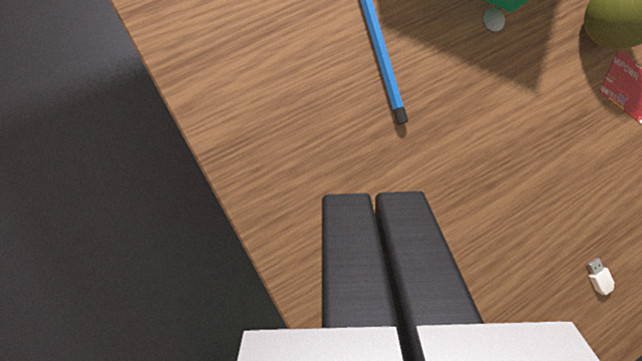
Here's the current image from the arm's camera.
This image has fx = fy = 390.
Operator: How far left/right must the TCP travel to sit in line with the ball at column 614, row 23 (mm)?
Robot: 252mm right
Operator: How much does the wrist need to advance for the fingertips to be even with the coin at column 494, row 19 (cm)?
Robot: Roughly 32.2cm
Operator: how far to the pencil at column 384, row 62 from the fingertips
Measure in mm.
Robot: Roughly 270mm
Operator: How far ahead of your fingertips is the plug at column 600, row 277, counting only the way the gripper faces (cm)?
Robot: Roughly 20.7cm
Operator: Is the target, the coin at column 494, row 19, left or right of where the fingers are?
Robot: Right
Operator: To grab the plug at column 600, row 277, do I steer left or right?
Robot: Right
